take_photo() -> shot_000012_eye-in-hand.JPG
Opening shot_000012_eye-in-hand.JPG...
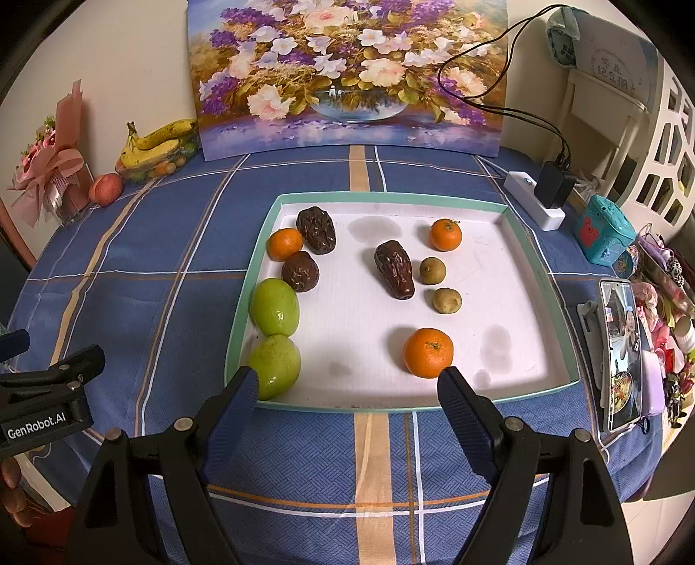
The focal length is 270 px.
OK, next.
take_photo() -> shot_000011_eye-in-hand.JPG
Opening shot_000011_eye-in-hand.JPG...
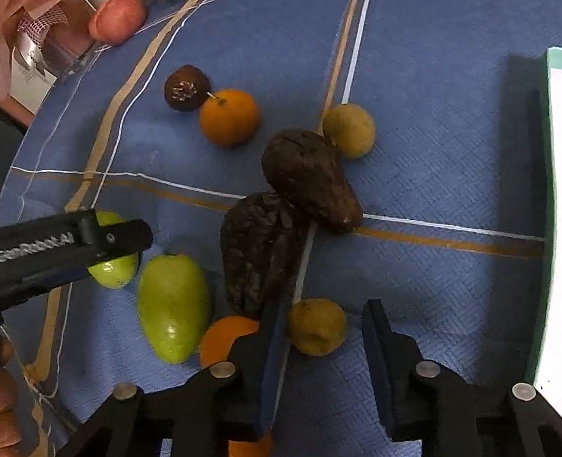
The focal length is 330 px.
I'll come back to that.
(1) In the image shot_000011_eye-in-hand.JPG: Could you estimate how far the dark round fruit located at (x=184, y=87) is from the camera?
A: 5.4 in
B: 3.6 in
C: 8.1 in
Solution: C
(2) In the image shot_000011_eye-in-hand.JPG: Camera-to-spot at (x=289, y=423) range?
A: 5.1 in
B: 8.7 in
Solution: A
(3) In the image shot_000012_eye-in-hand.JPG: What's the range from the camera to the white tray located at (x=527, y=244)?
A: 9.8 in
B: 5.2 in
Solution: A
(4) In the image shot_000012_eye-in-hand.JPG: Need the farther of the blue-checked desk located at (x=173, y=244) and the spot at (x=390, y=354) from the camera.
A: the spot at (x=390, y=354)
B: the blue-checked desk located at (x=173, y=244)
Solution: B
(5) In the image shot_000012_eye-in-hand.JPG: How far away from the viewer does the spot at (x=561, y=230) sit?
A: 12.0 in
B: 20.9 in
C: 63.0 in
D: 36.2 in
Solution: A
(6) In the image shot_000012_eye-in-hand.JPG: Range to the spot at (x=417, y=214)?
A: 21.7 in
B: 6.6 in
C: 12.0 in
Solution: C
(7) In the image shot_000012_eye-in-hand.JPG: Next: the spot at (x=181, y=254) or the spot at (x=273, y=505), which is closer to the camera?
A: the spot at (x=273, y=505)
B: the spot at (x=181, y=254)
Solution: A
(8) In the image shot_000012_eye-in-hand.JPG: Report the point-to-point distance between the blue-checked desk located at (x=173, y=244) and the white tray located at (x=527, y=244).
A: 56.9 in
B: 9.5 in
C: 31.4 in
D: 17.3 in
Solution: D
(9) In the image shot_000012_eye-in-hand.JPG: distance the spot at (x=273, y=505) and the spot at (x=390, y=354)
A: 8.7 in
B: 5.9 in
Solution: B
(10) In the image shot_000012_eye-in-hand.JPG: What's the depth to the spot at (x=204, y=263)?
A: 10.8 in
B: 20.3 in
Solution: A
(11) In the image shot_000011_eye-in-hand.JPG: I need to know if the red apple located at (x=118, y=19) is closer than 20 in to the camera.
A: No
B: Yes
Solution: B
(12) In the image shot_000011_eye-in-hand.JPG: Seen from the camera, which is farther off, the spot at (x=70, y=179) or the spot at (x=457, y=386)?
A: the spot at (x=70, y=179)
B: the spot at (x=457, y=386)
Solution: A
